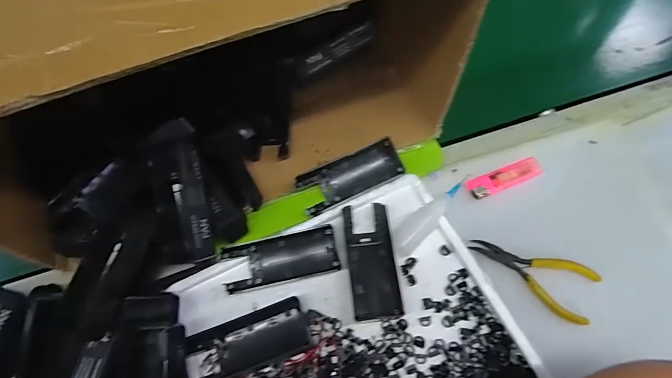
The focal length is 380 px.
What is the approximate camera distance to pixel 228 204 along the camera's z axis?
1.173 feet

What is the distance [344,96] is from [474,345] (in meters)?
0.286

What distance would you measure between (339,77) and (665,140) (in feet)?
1.201

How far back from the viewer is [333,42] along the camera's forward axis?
420mm

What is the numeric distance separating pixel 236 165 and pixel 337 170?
0.346ft

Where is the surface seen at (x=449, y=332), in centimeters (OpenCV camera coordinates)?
(10.1, 12.8, 34.1)

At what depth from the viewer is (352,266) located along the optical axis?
1.193ft

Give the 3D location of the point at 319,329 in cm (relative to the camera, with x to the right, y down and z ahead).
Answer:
(-1.5, 12.6, 34.0)

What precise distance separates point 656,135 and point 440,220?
277 millimetres

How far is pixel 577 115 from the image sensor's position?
1.507 feet

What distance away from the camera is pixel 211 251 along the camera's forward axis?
340 millimetres

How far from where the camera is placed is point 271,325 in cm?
34.0

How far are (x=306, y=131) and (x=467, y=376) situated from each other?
0.290 m

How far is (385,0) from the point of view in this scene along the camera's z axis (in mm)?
399

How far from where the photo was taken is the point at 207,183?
35.6 centimetres

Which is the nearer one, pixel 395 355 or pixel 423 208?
pixel 395 355

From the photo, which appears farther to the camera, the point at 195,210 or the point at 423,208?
the point at 423,208

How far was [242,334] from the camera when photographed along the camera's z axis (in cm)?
33.7

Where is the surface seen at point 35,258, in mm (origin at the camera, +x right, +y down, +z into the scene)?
(-270, 62, 332)

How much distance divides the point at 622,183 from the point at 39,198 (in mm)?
586
